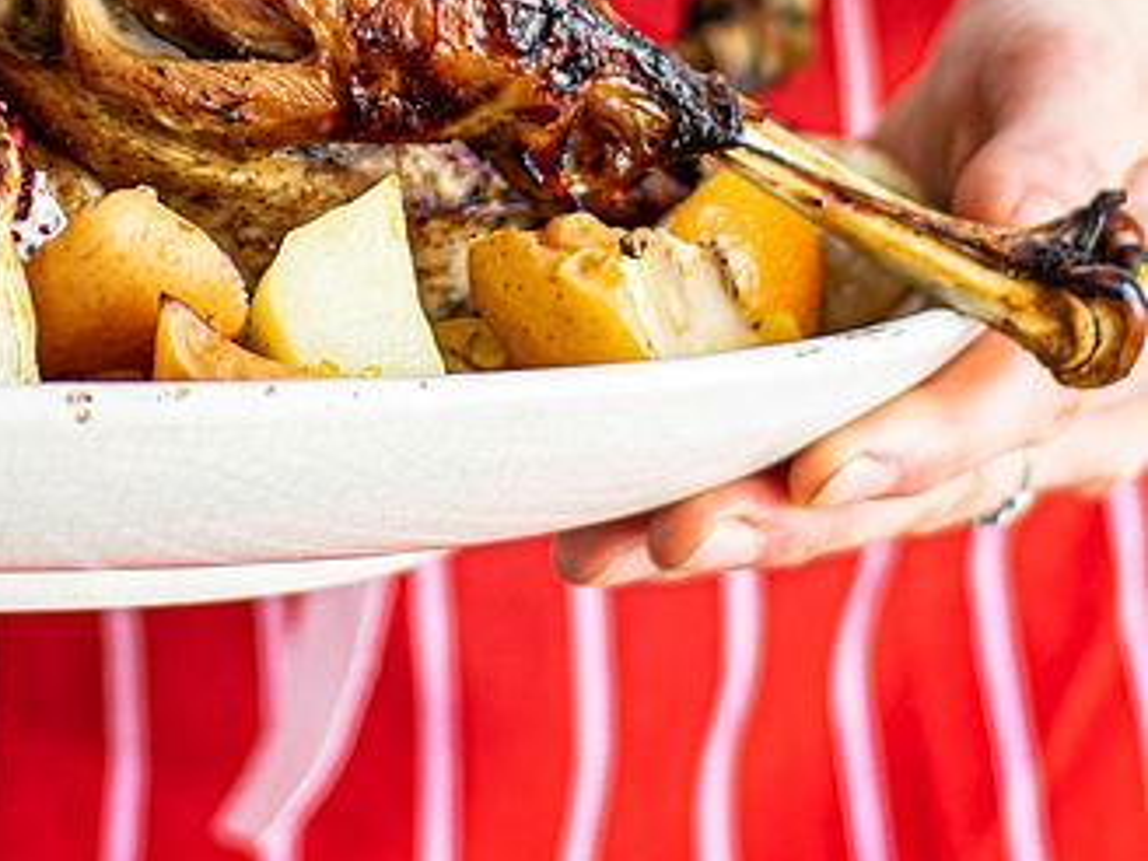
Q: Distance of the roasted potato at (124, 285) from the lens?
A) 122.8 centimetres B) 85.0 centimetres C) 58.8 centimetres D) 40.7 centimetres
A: B
